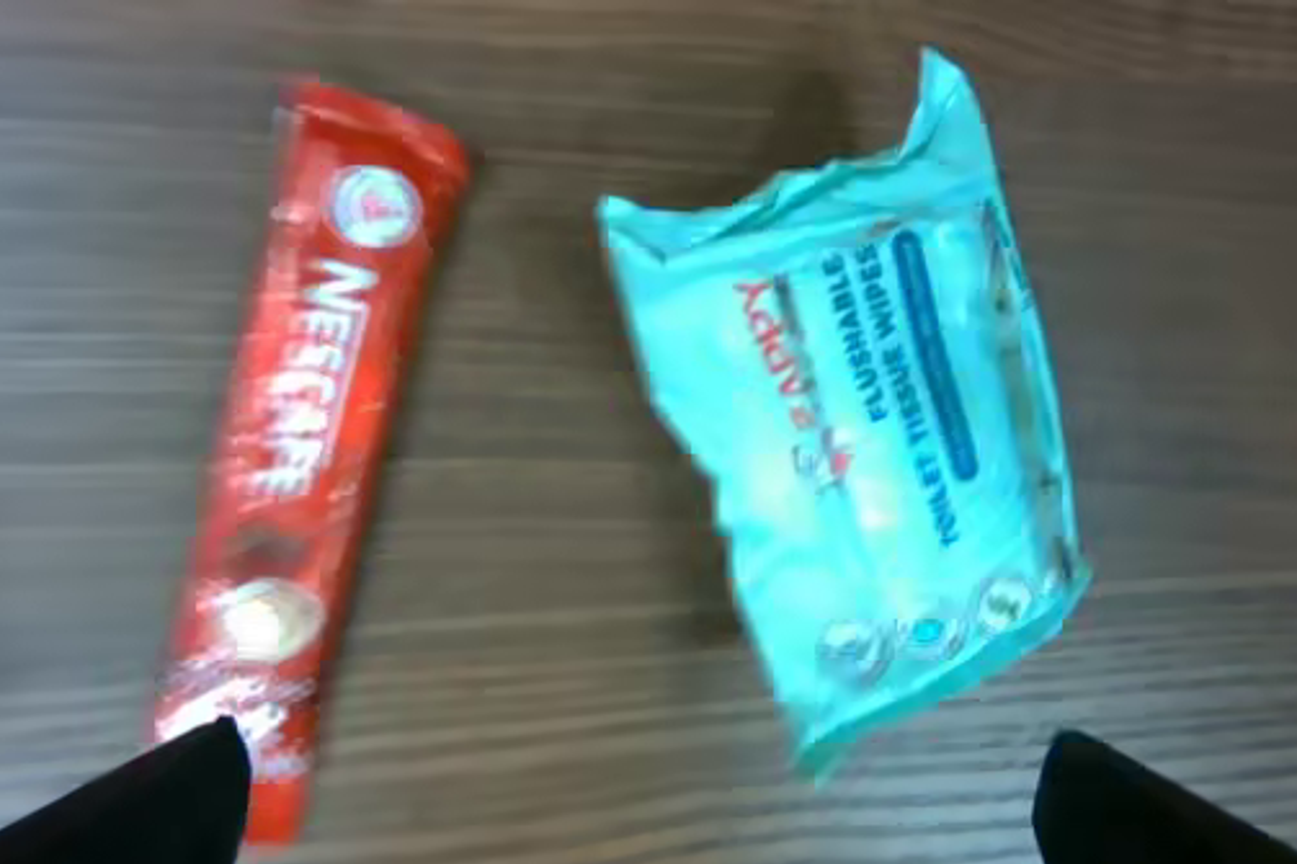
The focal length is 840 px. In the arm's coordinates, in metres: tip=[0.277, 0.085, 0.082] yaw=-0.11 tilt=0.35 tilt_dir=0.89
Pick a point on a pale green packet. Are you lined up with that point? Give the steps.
Pale green packet: at (831, 297)
Spot straight below the gripper: (563, 563)
Offset right in the picture ≈ 0.045 m
Offset up in the picture ≈ 0.056 m
Picture right, in the arm's axes = (cos(yaw), sin(yaw)) = (cos(-0.11), sin(-0.11)) = (0.994, -0.110)
Picture up, in the arm's axes = (-sin(yaw), cos(yaw)) = (0.110, 0.994)
Move = offset right × picture right + offset up × picture up = 0.045 × (0.994, -0.110) + 0.056 × (0.110, 0.994) = (0.051, 0.051) m
New position = tip + move = (0.277, 0.085) + (0.051, 0.051) = (0.328, 0.136) m
Length of the move = √(0.051² + 0.051²) = 0.072 m
Lined up (within 0.02 m)? 0.072 ≥ 0.02, so no
